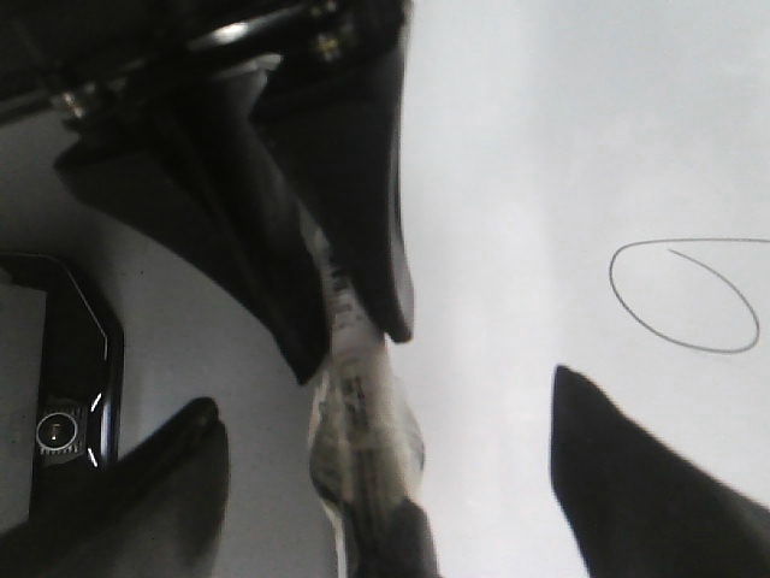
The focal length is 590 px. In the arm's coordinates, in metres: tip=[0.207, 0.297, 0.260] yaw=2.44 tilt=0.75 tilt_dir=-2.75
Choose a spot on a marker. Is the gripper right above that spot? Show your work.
Marker: at (356, 423)
Spot straight below the gripper: (365, 440)
Gap right in the image ≈ -0.002 m
Gap up in the image ≈ 0.004 m
Image right, in the arm's axes = (cos(yaw), sin(yaw)) = (cos(2.44), sin(2.44)) = (-0.764, 0.645)
Image up, in the arm's axes = (-sin(yaw), cos(yaw)) = (-0.645, -0.764)
Move = gap right × image right + gap up × image up = -0.002 × (-0.764, 0.645) + 0.004 × (-0.645, -0.764) = (-0.001, -0.004) m
Target = tip + move = (0.207, 0.297) + (-0.001, -0.004) = (0.206, 0.293) m
Length of the move = √((-0.001)² + (-0.004)²) = 0.004 m
Lined up (within 0.02 m)? 0.004 < 0.02, so yes
